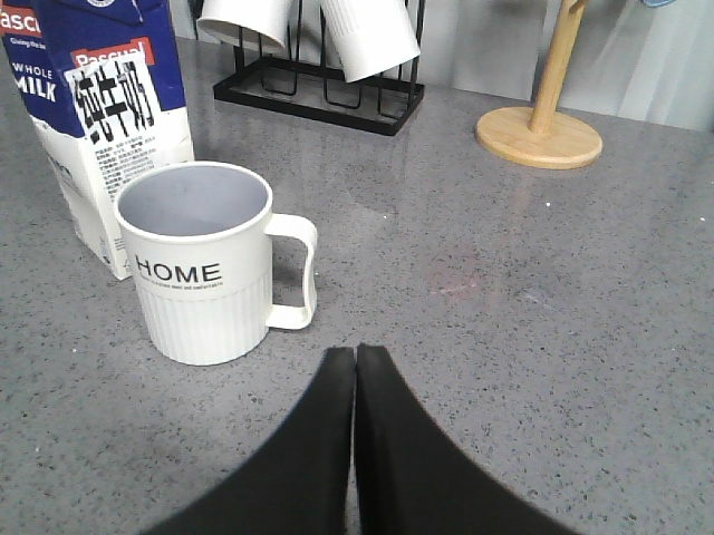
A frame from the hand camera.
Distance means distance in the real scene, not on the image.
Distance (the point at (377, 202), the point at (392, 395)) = 41.1 centimeters.
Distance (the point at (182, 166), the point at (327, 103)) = 33.1 centimeters.
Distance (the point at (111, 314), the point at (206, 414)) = 10.7 centimeters.
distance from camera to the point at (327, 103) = 63.5 centimeters.
